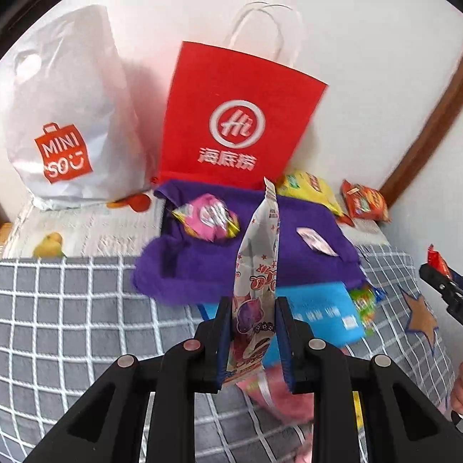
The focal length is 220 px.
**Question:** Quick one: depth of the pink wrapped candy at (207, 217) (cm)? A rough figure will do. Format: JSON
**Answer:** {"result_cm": 28}

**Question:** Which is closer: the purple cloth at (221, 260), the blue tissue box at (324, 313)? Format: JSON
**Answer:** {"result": "blue tissue box"}

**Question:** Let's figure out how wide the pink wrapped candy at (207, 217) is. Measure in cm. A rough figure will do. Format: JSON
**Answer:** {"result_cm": 7}

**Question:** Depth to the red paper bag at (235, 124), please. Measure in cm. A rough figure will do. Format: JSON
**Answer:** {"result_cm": 30}

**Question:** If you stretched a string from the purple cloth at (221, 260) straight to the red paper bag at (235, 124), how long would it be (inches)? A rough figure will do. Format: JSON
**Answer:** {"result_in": 8}

